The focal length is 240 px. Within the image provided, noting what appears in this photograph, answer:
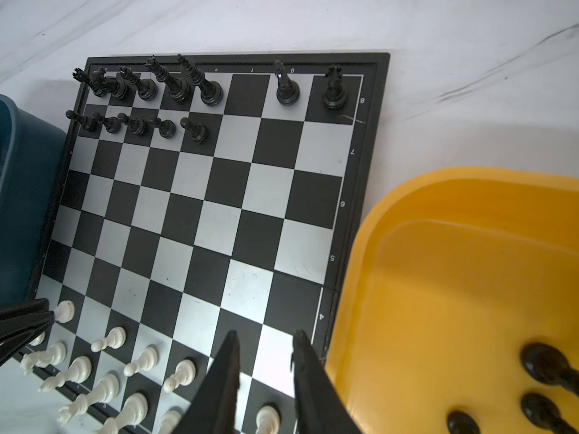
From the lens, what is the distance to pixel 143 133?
219 mm

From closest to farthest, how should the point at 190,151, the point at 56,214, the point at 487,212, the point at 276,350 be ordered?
1. the point at 487,212
2. the point at 276,350
3. the point at 190,151
4. the point at 56,214

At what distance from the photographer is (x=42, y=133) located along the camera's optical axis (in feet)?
0.742

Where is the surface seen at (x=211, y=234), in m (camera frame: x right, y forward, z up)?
(-0.065, 0.193, -0.013)

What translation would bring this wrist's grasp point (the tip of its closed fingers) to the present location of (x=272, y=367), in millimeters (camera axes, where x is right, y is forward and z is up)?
(-1, 78, -52)

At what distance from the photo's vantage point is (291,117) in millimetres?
187

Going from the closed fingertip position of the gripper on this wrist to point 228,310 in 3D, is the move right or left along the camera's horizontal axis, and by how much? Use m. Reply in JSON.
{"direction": "left", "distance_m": 0.036}

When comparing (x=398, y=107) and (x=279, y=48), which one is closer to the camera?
(x=398, y=107)

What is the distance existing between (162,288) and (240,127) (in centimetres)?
14.4

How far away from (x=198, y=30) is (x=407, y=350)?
32.5cm

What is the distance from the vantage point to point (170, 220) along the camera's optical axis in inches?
8.00

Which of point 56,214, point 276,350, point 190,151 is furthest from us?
point 56,214

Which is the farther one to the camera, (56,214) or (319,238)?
(56,214)

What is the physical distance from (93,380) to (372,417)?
0.233 m

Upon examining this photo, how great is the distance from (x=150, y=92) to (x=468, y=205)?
0.866ft

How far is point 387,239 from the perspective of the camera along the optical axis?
0.180 m

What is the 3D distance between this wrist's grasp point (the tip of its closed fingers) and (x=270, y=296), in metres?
0.083

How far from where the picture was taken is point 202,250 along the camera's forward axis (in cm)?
19.4

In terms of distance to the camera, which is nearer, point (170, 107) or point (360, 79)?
point (360, 79)

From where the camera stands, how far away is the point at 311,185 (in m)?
0.180

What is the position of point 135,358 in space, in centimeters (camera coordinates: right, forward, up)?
(-13.2, 19.9, -11.3)

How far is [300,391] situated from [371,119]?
15.8 cm

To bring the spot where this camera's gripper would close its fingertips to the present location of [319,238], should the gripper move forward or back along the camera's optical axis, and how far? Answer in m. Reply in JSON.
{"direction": "forward", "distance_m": 0.079}

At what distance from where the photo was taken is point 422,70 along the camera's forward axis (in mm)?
190

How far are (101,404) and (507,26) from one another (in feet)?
1.382

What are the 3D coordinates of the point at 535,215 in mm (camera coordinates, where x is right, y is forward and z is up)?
(126, 141, 1)

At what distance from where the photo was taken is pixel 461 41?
18.5 cm
